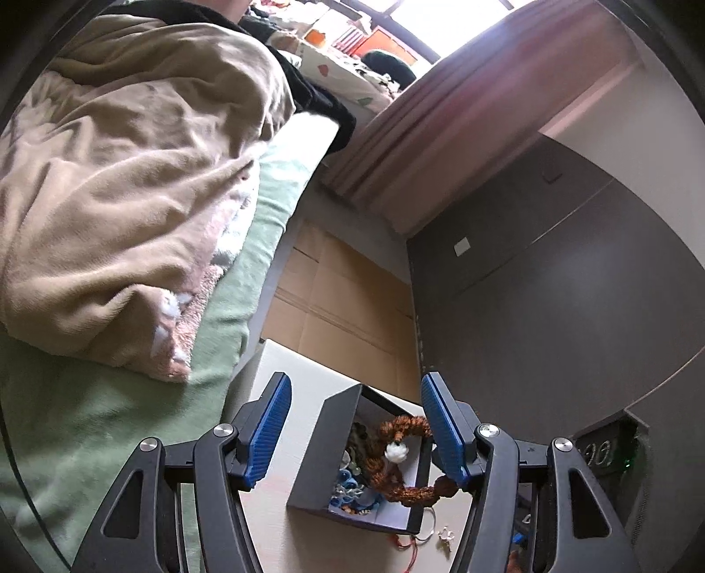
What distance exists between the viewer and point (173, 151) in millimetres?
199

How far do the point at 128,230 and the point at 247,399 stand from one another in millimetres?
176

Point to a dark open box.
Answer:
(317, 459)

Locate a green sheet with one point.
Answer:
(132, 419)

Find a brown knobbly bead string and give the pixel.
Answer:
(399,485)

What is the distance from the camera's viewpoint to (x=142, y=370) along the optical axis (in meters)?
0.16

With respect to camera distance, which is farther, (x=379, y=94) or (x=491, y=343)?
(x=379, y=94)

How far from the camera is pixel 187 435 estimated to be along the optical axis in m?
0.17

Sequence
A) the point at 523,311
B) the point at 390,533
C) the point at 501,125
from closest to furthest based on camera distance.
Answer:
1. the point at 390,533
2. the point at 523,311
3. the point at 501,125

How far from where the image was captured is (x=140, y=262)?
16.0cm

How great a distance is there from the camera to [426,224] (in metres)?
1.63

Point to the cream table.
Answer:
[282,366]

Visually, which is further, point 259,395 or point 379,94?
point 379,94

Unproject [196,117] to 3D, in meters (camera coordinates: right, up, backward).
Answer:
(-0.193, 0.230, -0.229)

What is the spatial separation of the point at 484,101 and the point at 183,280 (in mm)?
1515

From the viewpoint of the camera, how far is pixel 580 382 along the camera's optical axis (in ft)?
1.83

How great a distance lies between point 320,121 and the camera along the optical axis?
29.58 inches

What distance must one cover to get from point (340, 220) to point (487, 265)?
772 millimetres

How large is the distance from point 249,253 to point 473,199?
1.42 m

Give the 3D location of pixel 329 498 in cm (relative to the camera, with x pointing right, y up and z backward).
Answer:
(-1.7, -12.9, -14.9)

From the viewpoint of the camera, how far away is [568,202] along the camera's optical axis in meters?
0.81
